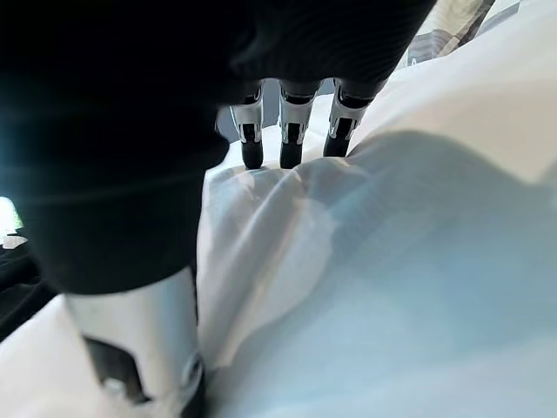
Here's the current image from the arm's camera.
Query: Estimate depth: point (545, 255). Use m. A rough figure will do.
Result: The depth is 0.09 m.
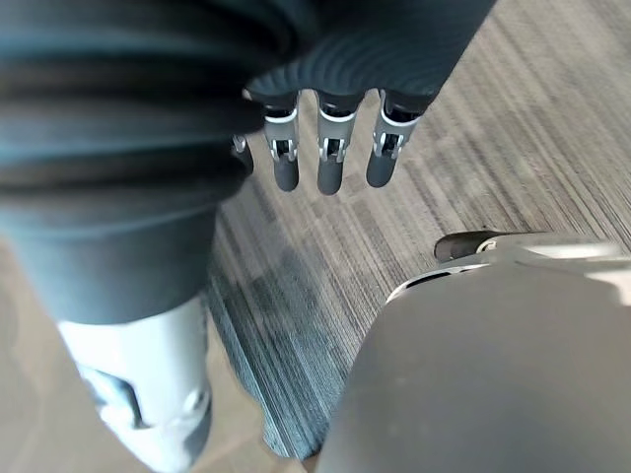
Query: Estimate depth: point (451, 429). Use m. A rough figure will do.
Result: The depth is 0.09 m.
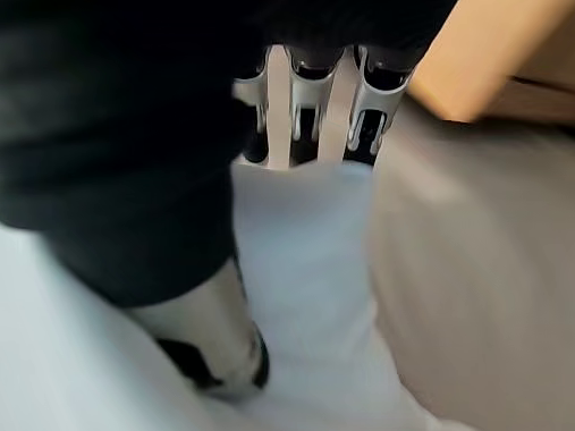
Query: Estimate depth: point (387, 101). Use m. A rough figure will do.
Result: The depth is 0.14 m.
